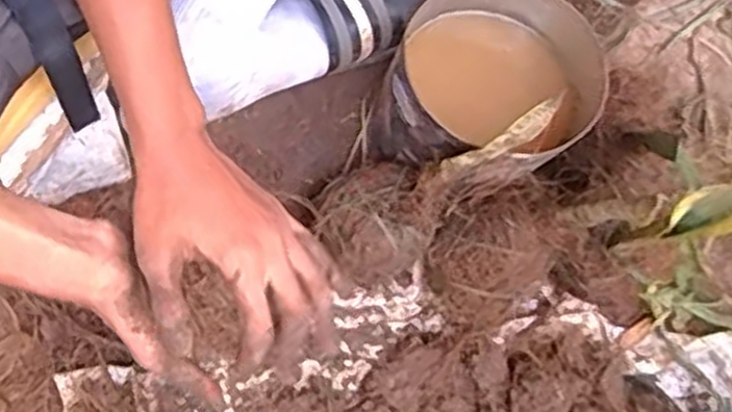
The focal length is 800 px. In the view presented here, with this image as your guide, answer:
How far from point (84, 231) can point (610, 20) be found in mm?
474

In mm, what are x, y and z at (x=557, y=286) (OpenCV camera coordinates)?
(156, 66, 749)

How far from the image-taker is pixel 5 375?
0.627 m

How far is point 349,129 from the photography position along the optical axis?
2.505ft

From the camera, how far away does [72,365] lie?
2.041 ft

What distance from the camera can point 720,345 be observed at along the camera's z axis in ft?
2.423

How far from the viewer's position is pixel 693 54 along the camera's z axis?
0.831m

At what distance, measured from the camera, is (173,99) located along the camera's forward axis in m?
0.470

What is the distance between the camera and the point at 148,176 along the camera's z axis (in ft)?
1.550

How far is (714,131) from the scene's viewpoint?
80.5 centimetres

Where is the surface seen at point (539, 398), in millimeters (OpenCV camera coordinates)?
(122, 142, 658)

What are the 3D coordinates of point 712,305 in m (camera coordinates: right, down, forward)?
(0.273, 0.077, 0.742)

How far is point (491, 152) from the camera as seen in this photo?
22.78 inches
